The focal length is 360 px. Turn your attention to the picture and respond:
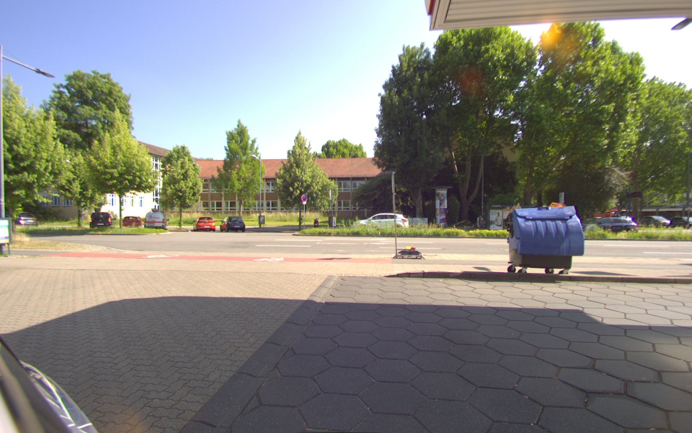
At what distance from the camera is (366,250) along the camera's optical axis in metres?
18.2

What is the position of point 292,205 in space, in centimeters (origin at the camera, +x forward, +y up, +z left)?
(3198, 89, 433)

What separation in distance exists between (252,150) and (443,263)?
4590 cm

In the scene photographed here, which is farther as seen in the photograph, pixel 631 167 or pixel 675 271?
pixel 631 167

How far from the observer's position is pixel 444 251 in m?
18.0

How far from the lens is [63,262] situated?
42.1 feet

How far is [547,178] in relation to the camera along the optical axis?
39142mm

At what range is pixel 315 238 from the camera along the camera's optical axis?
24.6m

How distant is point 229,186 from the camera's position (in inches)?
2038

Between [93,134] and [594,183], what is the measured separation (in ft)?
198

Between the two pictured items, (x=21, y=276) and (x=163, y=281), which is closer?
(x=163, y=281)

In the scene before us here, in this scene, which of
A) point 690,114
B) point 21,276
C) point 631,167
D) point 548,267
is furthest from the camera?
point 631,167

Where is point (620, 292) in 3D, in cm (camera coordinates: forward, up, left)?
(658, -138, -512)

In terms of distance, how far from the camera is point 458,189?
4554cm

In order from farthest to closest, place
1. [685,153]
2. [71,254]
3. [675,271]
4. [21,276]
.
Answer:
[685,153] > [71,254] > [675,271] > [21,276]

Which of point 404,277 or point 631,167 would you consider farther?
point 631,167

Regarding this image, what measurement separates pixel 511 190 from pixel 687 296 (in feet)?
131

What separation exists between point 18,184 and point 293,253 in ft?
48.0

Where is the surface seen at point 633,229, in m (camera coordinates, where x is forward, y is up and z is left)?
(22.84, -0.89, -18.58)

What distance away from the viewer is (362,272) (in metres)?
9.64

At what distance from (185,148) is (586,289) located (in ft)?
204

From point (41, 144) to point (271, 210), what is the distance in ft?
166

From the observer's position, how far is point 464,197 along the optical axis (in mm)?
42181
